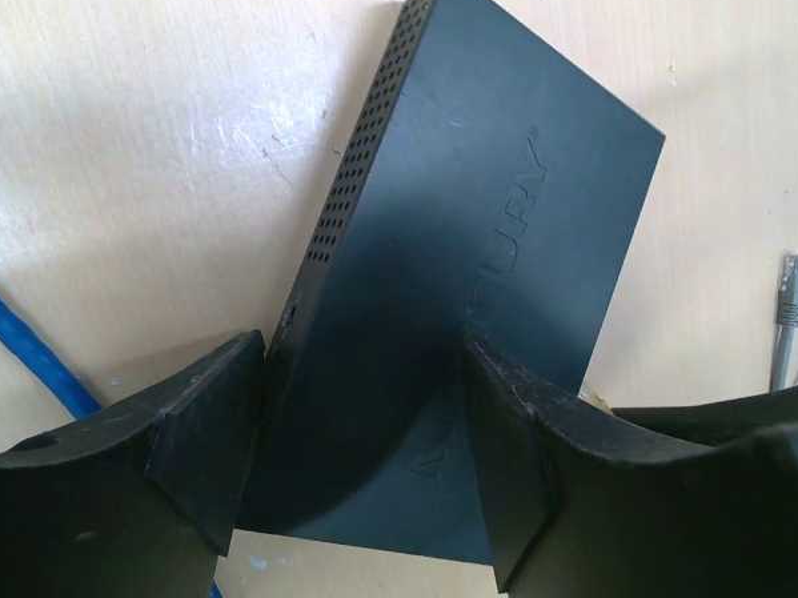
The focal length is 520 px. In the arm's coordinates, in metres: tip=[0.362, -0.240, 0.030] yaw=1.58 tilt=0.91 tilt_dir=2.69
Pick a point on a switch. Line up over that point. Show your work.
Switch: at (485, 265)
Going straight down, the gripper lands at: (361, 342)
Offset right in the image ≈ 0.032 m
Offset up in the image ≈ 0.022 m
Image right, in the arm's axes = (cos(yaw), sin(yaw)) = (cos(1.58), sin(1.58)) = (-0.009, 1.000)
Image up, in the arm's axes = (-sin(yaw), cos(yaw)) = (-1.000, -0.009)
Move = offset right * image right + offset up * image up = 0.032 * (-0.009, 1.000) + 0.022 * (-1.000, -0.009) = (-0.022, 0.032) m
Target = tip + move = (0.362, -0.240) + (-0.022, 0.032) = (0.340, -0.208) m
Distance to move = sqrt((-0.022)^2 + 0.032^2) = 0.039 m
Lined up already (within 0.02 m)? 0.039 >= 0.02, so no
